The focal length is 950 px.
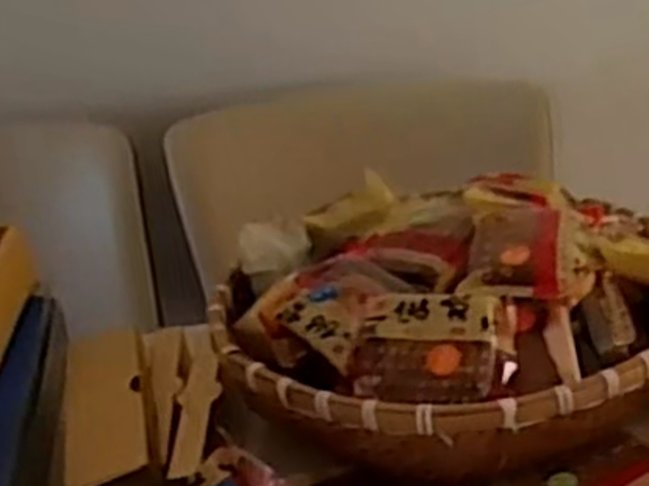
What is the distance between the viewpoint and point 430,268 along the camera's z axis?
64.7cm

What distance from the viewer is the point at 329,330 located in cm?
61.4

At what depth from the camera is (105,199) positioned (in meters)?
1.149

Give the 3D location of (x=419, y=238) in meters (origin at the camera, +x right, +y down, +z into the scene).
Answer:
(0.067, -0.003, 0.665)

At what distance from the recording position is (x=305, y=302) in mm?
637

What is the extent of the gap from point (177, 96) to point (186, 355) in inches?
24.67

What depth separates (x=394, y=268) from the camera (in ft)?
2.167

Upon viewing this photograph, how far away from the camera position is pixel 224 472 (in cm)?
59.2

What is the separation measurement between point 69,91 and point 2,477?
67.9cm

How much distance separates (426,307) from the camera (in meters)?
0.585

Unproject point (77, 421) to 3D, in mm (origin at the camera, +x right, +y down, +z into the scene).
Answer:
(-148, 114, 640)

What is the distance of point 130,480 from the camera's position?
23.84 inches

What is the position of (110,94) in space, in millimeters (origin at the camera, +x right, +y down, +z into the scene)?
(-241, -172, 1251)

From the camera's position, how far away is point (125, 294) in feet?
3.747

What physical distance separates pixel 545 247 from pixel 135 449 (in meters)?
0.279
